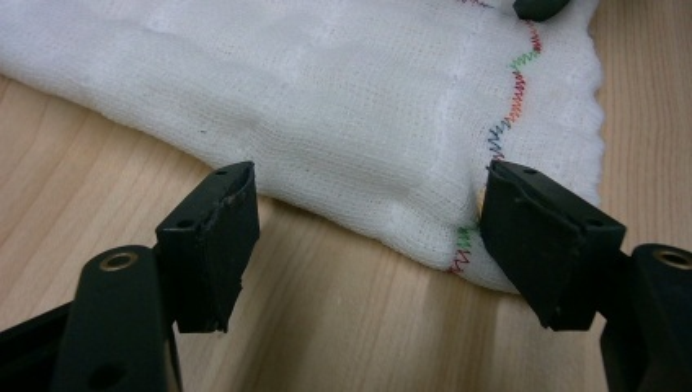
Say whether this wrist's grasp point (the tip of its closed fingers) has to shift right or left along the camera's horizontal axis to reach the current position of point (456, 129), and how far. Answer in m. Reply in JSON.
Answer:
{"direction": "right", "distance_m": 0.023}

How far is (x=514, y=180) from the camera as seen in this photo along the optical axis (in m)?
0.08

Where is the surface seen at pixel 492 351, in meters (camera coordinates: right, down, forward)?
(0.039, 0.041, 0.093)

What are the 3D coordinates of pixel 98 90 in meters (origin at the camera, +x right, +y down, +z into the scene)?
(-0.079, -0.034, 0.113)

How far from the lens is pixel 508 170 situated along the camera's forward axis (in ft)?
0.29

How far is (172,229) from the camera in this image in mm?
61

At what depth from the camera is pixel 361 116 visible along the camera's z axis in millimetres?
103

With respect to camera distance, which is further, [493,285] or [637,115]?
[637,115]

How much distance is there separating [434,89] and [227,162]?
0.07m

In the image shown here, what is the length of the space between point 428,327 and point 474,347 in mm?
13

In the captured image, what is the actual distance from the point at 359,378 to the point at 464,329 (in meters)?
0.03

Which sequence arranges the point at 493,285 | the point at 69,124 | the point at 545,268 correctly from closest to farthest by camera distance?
the point at 545,268 < the point at 493,285 < the point at 69,124

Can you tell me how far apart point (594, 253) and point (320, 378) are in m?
0.07

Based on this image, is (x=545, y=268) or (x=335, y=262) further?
(x=335, y=262)

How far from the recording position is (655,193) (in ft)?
0.39

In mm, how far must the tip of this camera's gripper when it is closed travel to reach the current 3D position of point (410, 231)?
17

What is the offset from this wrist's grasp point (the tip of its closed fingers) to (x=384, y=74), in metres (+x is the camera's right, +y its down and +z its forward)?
(0.002, -0.041, 0.002)

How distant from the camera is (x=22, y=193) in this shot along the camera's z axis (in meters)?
0.11

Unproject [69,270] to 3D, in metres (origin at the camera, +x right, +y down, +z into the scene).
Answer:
(-0.077, 0.021, 0.098)

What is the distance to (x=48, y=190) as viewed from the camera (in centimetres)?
10.8

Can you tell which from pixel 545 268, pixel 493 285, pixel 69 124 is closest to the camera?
pixel 545 268

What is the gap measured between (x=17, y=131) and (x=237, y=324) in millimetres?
100

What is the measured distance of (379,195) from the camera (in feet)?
0.33

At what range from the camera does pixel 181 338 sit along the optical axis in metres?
0.09

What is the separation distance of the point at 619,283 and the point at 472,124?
5.9cm

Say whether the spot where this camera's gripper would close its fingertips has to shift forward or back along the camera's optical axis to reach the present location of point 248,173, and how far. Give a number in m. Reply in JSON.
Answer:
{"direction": "back", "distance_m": 0.025}

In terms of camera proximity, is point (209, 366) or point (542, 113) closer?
point (209, 366)
